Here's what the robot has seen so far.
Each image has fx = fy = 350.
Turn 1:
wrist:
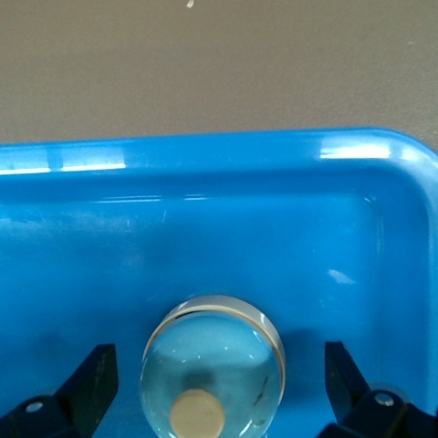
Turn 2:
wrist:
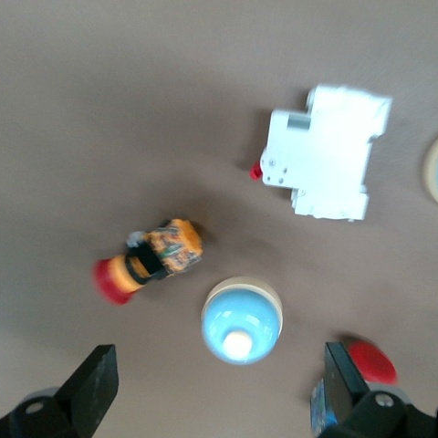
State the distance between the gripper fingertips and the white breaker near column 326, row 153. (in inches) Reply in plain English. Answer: approx 4.9in
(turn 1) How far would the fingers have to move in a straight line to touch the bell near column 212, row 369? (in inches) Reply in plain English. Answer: The bell near column 212, row 369 is 1.2in away.
